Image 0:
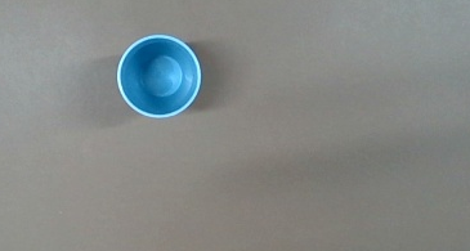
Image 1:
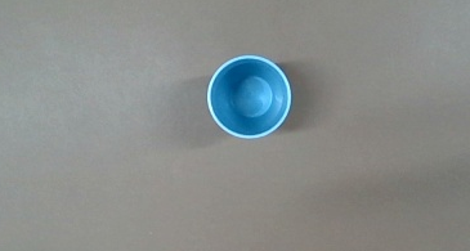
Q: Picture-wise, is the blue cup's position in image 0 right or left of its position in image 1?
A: left
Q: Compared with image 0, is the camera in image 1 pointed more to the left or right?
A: left
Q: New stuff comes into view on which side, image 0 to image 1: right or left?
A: left
